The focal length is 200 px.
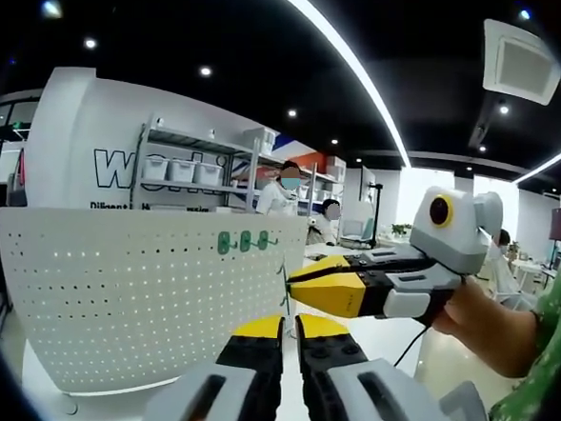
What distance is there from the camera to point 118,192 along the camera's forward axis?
187.0 centimetres

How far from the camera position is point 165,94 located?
2.138 metres

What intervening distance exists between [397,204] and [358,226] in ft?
7.324

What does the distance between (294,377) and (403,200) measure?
598.7 cm

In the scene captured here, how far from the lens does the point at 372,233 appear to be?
2028 mm

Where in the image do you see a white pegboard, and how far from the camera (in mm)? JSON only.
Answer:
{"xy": [139, 302], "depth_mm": 243}

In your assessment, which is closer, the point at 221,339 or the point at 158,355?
the point at 158,355

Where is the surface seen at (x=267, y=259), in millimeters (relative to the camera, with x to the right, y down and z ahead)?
(-31, 113, 455)

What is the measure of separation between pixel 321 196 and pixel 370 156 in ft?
8.547

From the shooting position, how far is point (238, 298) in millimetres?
402

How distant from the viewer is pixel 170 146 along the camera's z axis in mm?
2336

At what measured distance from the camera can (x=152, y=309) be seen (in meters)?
0.261

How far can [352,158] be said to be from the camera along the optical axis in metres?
5.706

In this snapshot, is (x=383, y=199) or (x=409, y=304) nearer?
(x=409, y=304)

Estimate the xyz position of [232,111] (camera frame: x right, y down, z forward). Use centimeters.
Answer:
(-80.5, -166.1, 303.9)

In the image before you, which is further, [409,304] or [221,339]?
[221,339]

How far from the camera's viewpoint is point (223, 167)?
3057 mm

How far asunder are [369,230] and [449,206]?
2.138 meters
